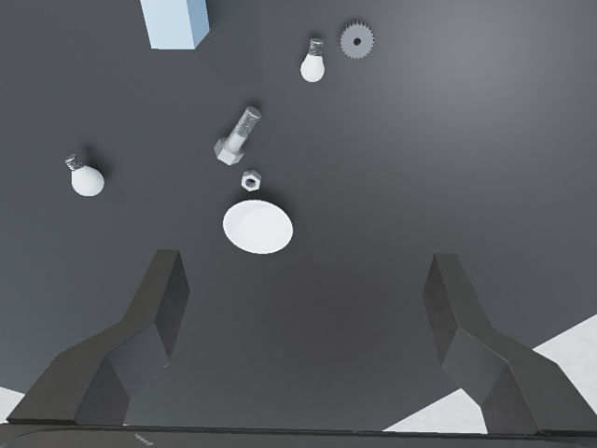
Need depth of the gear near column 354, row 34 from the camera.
Around 34.8 cm

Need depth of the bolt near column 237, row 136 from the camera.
Around 40.6 cm

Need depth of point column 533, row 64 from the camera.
Around 36.1 cm

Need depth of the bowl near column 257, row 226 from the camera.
Around 50.1 cm

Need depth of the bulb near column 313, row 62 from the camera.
Around 35.6 cm

